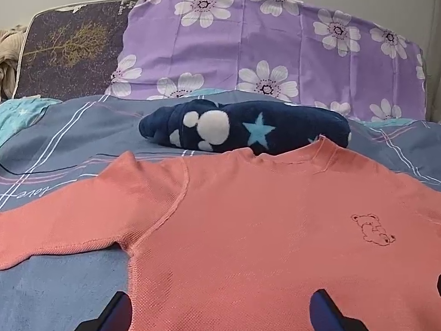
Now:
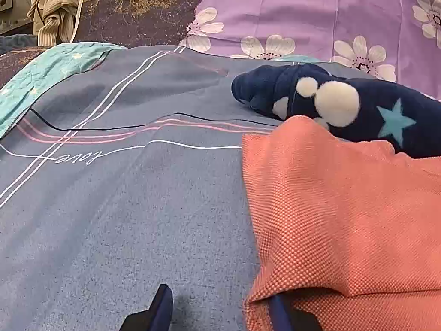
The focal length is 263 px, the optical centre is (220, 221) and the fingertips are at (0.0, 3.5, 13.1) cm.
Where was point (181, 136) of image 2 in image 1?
[101, 170]
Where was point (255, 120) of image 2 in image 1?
[154, 151]
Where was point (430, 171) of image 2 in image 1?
[289, 162]
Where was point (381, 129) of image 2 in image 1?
[248, 139]
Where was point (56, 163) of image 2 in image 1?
[17, 198]
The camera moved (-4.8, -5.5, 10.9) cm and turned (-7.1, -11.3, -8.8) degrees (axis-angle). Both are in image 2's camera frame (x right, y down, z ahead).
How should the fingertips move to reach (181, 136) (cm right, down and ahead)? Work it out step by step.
Same point in image 1: (101, 170)
Lens distortion: too large to triangulate
Depth by eye ≈ 23.3 cm
Right of the camera ≈ -3.6 cm
Down from the camera ≈ -7.9 cm
Offset = (right, down, depth) - fingertips = (-3.6, -7.9, 23.3) - (0.0, 3.5, 13.1) = (-3.6, -11.4, 10.2) cm
Would the fingertips close on that exact spot? no
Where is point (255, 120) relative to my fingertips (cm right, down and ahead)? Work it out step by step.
Same point in image 1: (154, 151)
Lens distortion: too large to triangulate
Depth by eye ≈ 30.2 cm
Right of the camera ≈ 4.2 cm
Down from the camera ≈ -12.4 cm
Offset = (right, down, depth) - fingertips = (4.2, -12.4, 30.2) - (0.0, 3.5, 13.1) = (4.2, -15.9, 17.1) cm
Would the fingertips close on that exact spot? no
